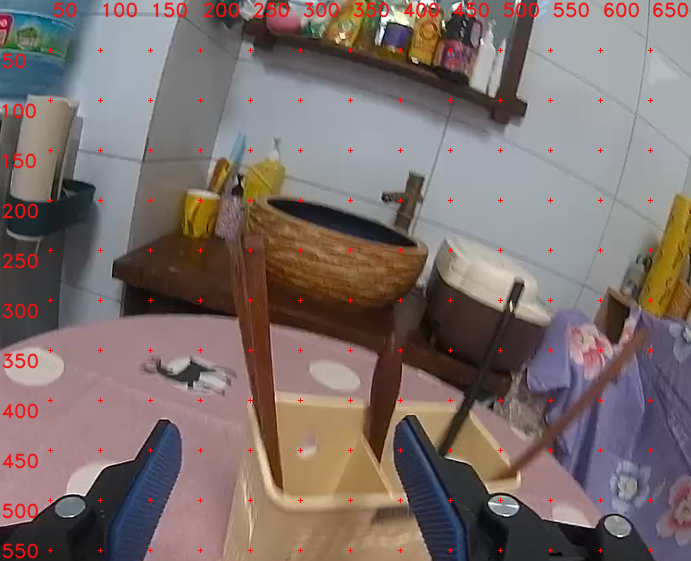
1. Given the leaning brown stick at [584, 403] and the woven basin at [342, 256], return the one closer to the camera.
the leaning brown stick
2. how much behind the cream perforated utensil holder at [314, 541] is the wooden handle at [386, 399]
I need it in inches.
roughly 2.3 inches
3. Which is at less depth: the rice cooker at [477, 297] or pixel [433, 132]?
the rice cooker at [477, 297]
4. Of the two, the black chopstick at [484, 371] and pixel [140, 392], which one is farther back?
pixel [140, 392]
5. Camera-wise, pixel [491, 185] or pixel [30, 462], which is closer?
pixel [30, 462]
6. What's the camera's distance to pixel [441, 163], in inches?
roughly 42.9 inches
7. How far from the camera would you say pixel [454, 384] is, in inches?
roughly 29.4 inches
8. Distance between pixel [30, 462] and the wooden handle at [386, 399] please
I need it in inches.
roughly 11.3 inches
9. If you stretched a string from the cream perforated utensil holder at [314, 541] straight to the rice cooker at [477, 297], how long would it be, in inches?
roughly 23.1 inches
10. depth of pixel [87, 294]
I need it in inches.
roughly 30.5 inches
